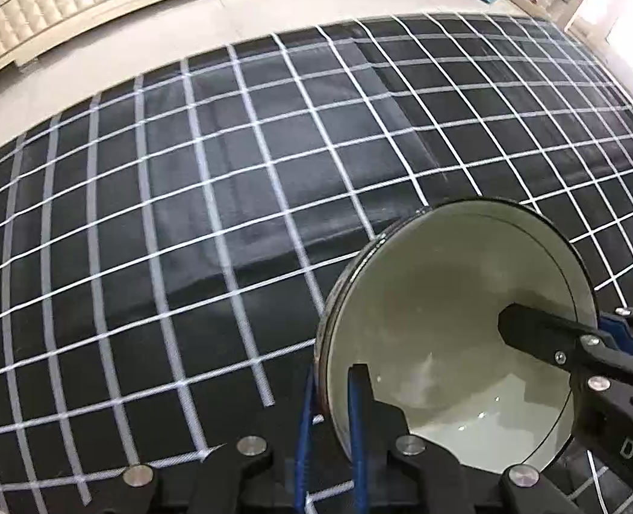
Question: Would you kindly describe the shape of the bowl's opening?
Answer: The bowl's opening is round.

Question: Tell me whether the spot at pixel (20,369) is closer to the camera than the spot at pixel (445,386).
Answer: no

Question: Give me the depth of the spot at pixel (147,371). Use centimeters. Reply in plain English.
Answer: Looks like 21.2 centimeters.

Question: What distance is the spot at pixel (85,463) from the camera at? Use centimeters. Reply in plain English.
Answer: Somewhere near 18.3 centimeters.

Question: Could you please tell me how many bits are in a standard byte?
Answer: Eight bits

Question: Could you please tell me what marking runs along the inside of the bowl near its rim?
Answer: A thin dark line runs around the inside of the bowl near its rim.

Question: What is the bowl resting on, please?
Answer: It is resting on a black covering with white grid lines.

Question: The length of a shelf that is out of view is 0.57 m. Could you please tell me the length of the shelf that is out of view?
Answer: The shelf that is out of view is 0.57 m long.

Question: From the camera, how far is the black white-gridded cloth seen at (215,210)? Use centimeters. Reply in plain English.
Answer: I'd estimate 25.8 centimeters.

